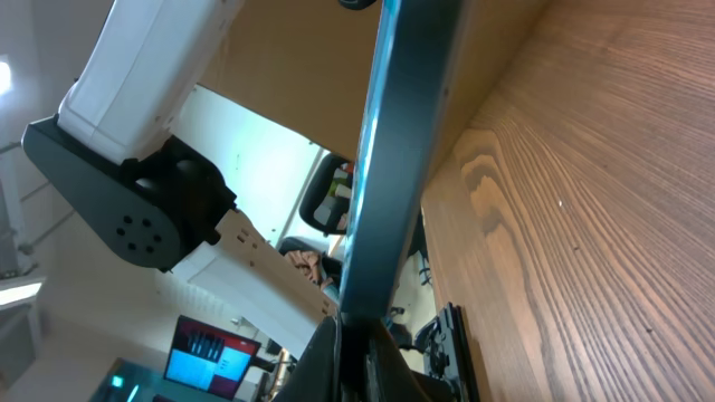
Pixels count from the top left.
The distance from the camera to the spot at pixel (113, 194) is 0.24 m.
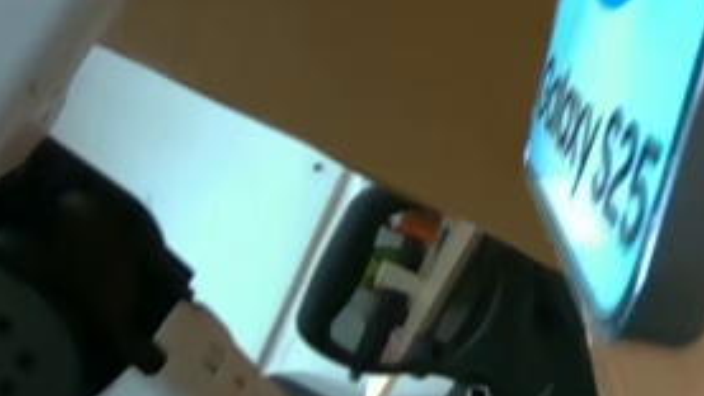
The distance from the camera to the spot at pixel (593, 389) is 1.57 m.
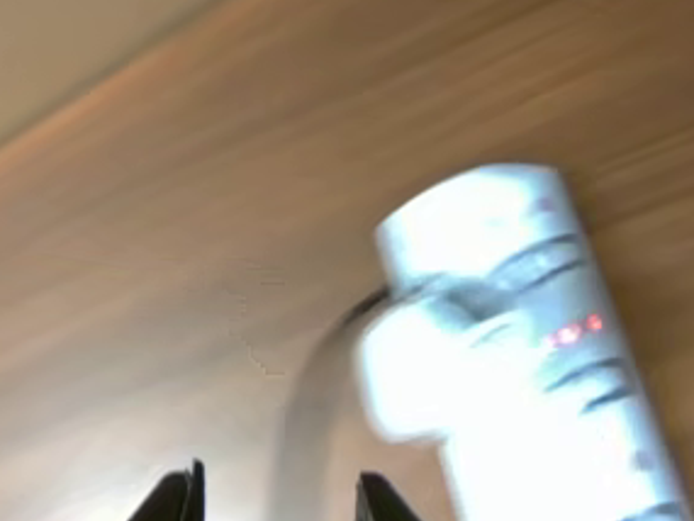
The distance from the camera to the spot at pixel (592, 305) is 0.33 m.
